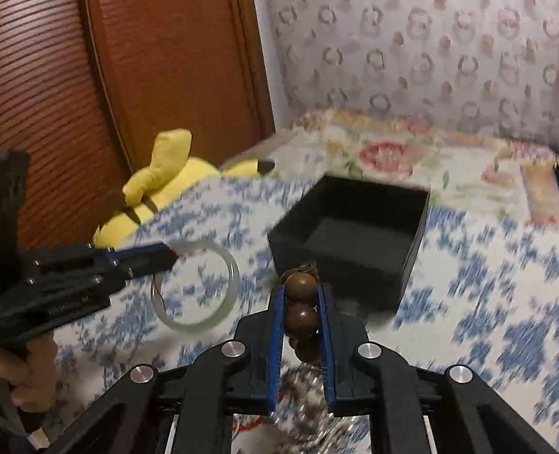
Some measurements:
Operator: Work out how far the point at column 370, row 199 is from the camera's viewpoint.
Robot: Seen from the camera, the point at column 370, row 199 lies at a depth of 13.0 inches.
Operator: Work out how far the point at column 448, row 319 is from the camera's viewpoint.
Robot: Seen from the camera, the point at column 448, row 319 lies at a depth of 8.8 inches.
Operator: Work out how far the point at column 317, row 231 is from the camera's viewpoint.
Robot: Seen from the camera, the point at column 317, row 231 lies at a depth of 13.8 inches.
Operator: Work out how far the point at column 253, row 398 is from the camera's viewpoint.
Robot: Seen from the camera, the point at column 253, row 398 lies at a depth of 2.6 inches.
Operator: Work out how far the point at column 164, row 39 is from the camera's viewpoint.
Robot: Seen from the camera, the point at column 164, row 39 lies at a depth of 33.3 inches.
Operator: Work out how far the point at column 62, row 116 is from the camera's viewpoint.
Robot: Seen from the camera, the point at column 62, row 116 lies at a depth of 25.8 inches.
